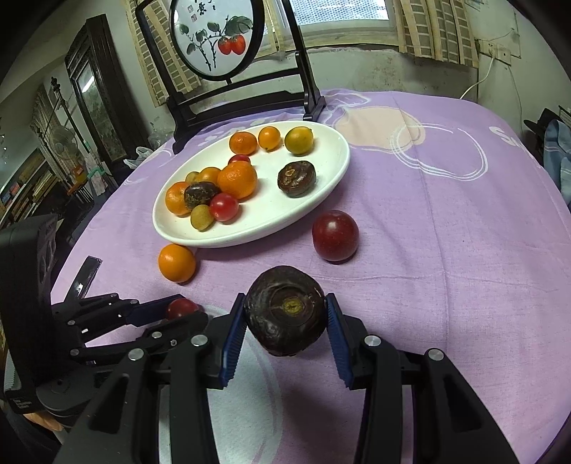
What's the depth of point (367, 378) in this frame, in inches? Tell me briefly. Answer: Measured from the camera, point (367, 378) is 2.5 inches away.
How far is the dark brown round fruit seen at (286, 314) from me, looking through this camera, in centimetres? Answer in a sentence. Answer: The dark brown round fruit seen at (286, 314) has a depth from the camera of 10.2 centimetres.
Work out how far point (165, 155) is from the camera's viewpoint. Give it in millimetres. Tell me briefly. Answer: The z-distance from the camera to point (165, 155) is 472 millimetres.
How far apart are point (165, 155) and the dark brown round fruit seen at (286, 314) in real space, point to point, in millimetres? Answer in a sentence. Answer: The segment joining point (165, 155) and the dark brown round fruit seen at (286, 314) has a length of 552 millimetres.
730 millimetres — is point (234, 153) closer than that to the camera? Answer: Yes.
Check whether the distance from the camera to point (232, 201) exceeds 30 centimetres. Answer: No.
